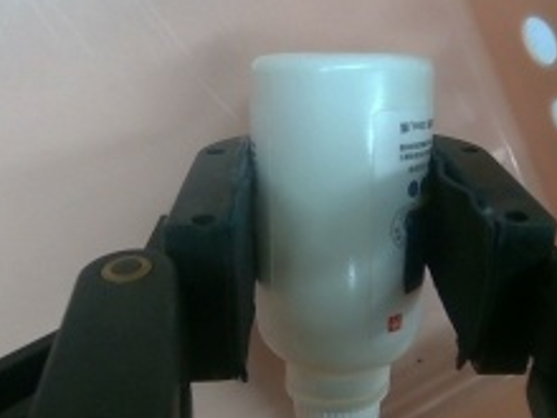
**Question:** How far away from the viewer does the spot at (160, 74) sit?
**Answer:** 10.6 centimetres.

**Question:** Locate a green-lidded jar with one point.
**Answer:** This image doesn't seem to have a green-lidded jar in it.

